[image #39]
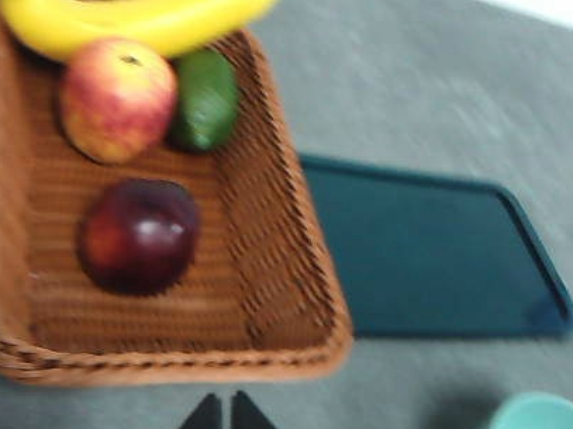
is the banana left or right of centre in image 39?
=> left
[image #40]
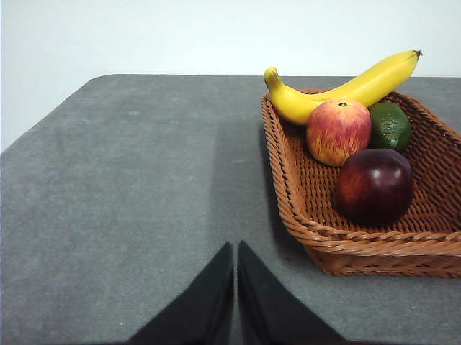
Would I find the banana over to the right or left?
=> right
